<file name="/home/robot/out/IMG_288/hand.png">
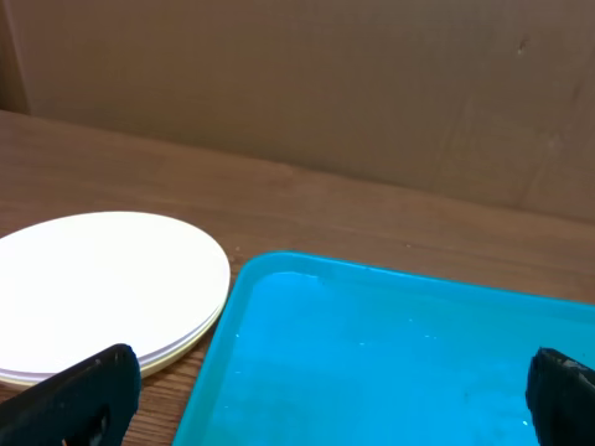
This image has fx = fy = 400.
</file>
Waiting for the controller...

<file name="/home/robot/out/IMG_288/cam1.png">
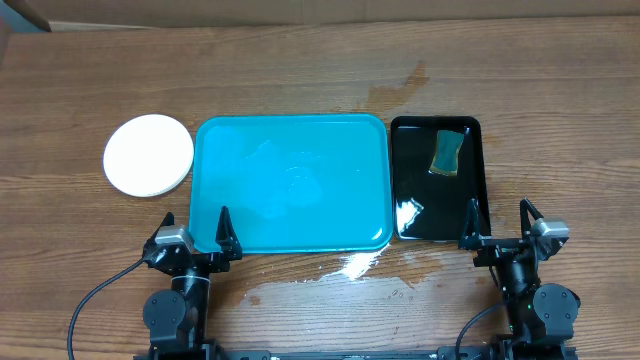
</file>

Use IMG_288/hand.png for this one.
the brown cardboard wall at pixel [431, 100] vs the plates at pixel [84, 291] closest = The plates.
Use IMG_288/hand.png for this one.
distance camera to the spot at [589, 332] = 14 inches.
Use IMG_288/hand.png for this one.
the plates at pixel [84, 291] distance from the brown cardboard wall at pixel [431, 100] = 19 inches.
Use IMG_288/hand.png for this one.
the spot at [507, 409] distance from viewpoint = 11 inches.
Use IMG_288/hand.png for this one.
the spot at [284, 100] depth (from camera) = 23 inches.
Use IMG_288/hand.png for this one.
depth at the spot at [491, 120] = 22 inches.
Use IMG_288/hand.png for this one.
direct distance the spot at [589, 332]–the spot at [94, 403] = 17 inches.
